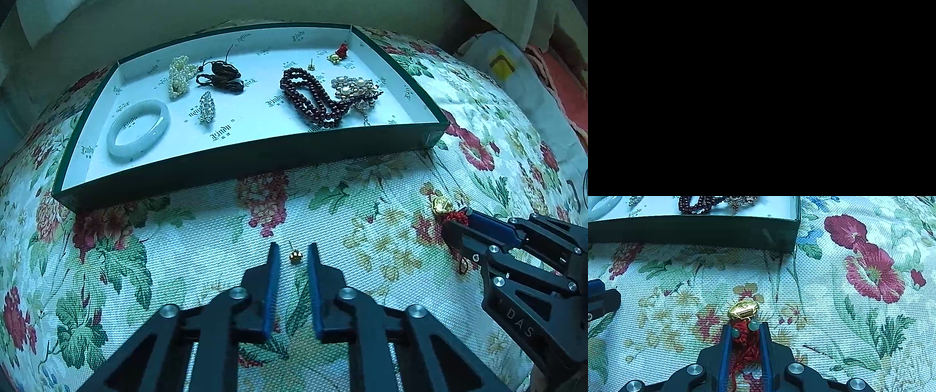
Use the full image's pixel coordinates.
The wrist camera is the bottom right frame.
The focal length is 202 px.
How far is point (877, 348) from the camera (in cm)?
11.5
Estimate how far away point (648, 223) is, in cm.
15.2
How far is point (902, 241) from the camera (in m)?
0.165
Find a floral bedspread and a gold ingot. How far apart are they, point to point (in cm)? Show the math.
Floral bedspread: pixel (874, 265), depth ≈ 15.2 cm
Gold ingot: pixel (743, 310), depth ≈ 13.1 cm
Difference across the image ≈ 12.0 cm
Depth difference = 15.2 − 13.1 = 2.1 cm
Distance = √(difference across the image² + depth difference²) = √(12.0² + 2.1²) = 12.2 cm
